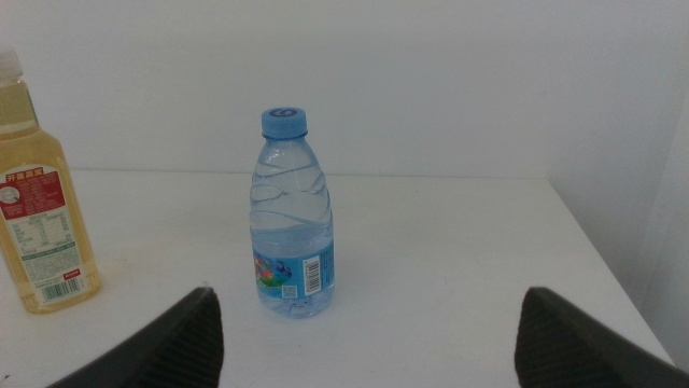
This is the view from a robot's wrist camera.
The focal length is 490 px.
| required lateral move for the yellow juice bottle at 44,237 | Left. |
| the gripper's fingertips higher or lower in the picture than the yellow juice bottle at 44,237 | Lower. |
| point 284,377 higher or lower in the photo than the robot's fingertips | Lower. |
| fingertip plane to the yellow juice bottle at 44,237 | 24.0 cm. |
